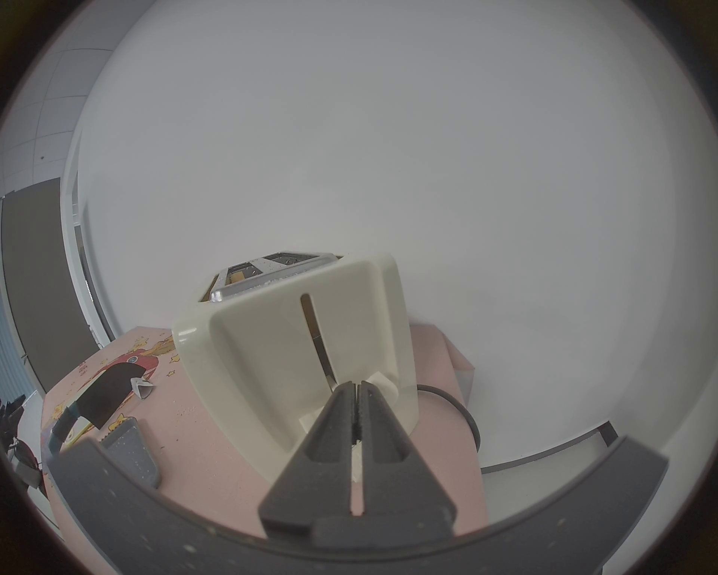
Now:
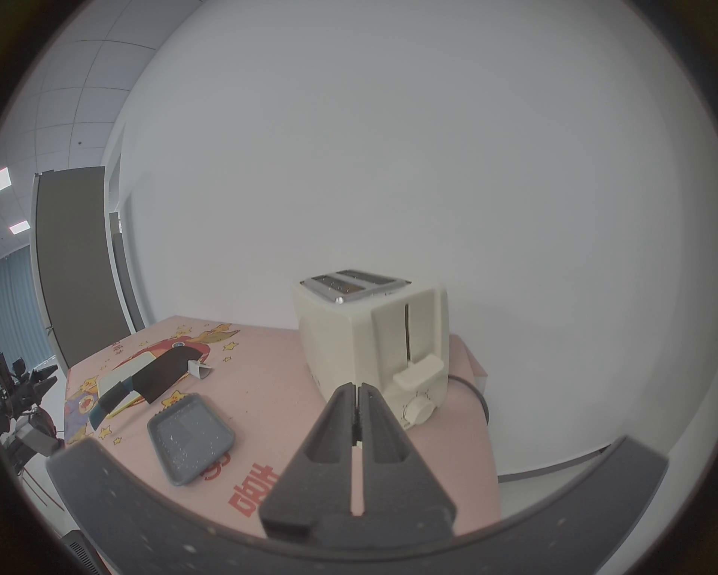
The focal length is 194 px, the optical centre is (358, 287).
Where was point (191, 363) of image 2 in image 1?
[133, 381]
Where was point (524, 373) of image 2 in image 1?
[516, 362]
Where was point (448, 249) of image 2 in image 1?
[412, 215]
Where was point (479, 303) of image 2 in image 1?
[457, 282]
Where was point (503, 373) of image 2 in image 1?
[492, 364]
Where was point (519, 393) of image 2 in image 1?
[512, 383]
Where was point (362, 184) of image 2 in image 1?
[296, 145]
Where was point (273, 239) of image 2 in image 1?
[206, 228]
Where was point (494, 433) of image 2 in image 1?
[486, 427]
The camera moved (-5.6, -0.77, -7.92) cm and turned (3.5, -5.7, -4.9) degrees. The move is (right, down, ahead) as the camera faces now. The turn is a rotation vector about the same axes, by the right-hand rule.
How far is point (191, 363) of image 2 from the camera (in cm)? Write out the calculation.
In image 1: (133, 381)
Lens distortion: too large to triangulate
Depth by eye: about 30.5 cm
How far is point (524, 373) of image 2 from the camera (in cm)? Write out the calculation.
In image 1: (516, 362)
Lens distortion: too large to triangulate
Depth by eye: about 33.3 cm
